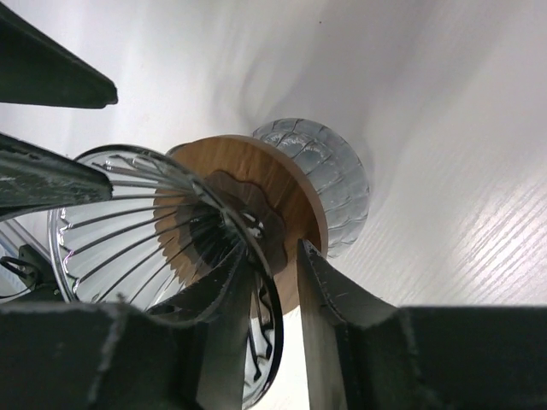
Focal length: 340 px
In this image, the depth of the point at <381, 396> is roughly 42 millimetres.
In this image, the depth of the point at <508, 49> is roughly 182 millimetres.
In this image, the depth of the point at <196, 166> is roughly 170 millimetres.
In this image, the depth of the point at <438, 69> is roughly 200 millimetres.
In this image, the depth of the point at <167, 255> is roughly 183 millimetres.
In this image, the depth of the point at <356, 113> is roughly 228 millimetres.
